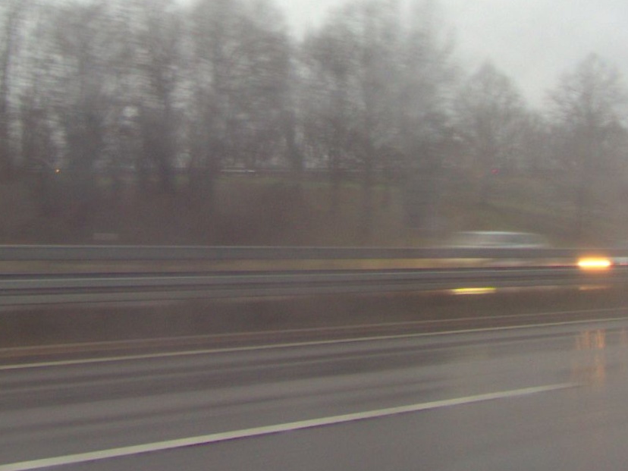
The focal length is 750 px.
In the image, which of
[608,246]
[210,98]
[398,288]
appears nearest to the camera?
[398,288]

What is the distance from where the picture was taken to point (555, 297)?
1560 centimetres

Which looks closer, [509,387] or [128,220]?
[509,387]

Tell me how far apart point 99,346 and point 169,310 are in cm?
165

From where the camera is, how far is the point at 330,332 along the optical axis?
12.1 metres

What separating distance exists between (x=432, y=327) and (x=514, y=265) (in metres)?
4.21

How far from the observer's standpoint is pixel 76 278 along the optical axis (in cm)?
961

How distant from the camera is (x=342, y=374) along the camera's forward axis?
25.5 ft

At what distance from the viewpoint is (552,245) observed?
16.7m

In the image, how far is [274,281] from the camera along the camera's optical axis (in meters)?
11.8

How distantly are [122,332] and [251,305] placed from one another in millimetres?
3129

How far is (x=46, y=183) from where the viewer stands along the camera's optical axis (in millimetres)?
39913

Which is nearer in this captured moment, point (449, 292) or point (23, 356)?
point (23, 356)

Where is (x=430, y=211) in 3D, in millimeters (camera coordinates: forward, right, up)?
(38886, 5614, 1186)

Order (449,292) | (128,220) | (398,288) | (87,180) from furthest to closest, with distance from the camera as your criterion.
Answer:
1. (87,180)
2. (128,220)
3. (449,292)
4. (398,288)

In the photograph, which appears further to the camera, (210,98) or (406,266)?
(210,98)

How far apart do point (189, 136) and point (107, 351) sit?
3350 centimetres

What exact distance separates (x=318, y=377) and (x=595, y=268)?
39.4ft

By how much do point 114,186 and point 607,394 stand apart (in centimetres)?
4177

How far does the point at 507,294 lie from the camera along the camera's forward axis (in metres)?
15.3

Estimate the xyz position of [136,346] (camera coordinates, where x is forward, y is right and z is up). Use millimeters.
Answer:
(9219, -2232, -1344)

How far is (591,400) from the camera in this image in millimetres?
6969

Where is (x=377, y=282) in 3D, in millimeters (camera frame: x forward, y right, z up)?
(13255, 1039, -776)
